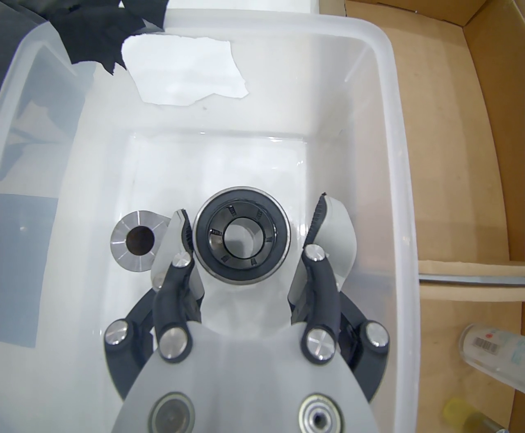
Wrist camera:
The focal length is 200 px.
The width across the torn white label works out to 72 millimetres.
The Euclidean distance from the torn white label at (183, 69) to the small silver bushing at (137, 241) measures 113 millimetres.
